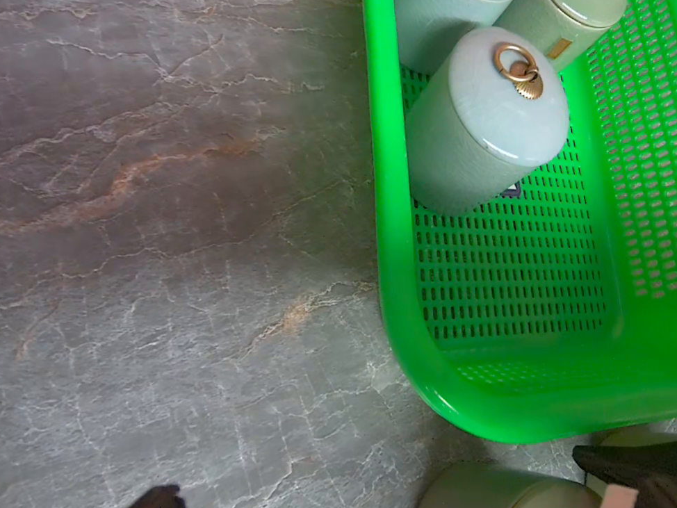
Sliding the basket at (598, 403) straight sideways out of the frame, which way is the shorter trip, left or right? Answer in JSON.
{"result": "right"}
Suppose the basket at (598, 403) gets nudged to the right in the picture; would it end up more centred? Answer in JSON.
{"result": "no"}
